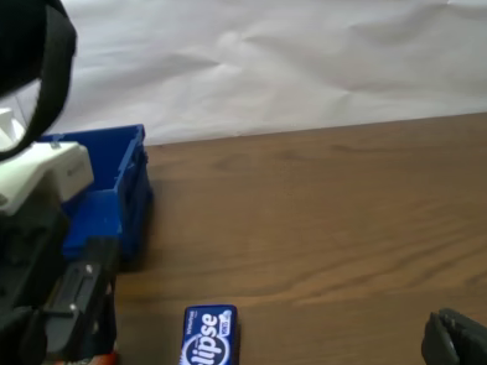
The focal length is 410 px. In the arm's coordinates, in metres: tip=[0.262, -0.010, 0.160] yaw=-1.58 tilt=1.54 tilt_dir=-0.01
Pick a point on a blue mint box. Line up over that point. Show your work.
Blue mint box: at (210, 345)
Going straight down, the gripper lands: below the picture
Gap right in the picture ≈ -0.035 m
Gap up in the picture ≈ 0.106 m
Picture right, in the arm's axes = (cos(yaw), sin(yaw)) = (cos(-1.58), sin(-1.58)) = (-0.009, -1.000)
Picture up, in the arm's axes = (-sin(yaw), cos(yaw)) = (1.000, -0.009)
Move = gap right * picture right + gap up * picture up = -0.035 * (-0.009, -1.000) + 0.106 * (1.000, -0.009) = (0.106, 0.034) m
New position = tip + move = (0.262, -0.010) + (0.106, 0.034) = (0.368, 0.024) m
Distance to move = sqrt(0.106^2 + 0.034^2) = 0.111 m
Lined up before moving (within 0.02 m)? 0.111 >= 0.02, so no
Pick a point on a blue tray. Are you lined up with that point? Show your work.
Blue tray: at (122, 176)
Going straight down, the gripper lands: below the picture
Gap right in the picture ≈ -0.120 m
Gap up in the picture ≈ 0.249 m
Picture right, in the arm's axes = (cos(yaw), sin(yaw)) = (cos(-1.58), sin(-1.58)) = (-0.009, -1.000)
Picture up, in the arm's axes = (-sin(yaw), cos(yaw)) = (1.000, -0.009)
Move = gap right * picture right + gap up * picture up = -0.120 * (-0.009, -1.000) + 0.249 * (1.000, -0.009) = (0.250, 0.118) m
New position = tip + move = (0.262, -0.010) + (0.250, 0.118) = (0.512, 0.108) m
Distance to move = sqrt(0.250^2 + 0.118^2) = 0.276 m
Lined up (within 0.02 m)? 0.276 >= 0.02, so no
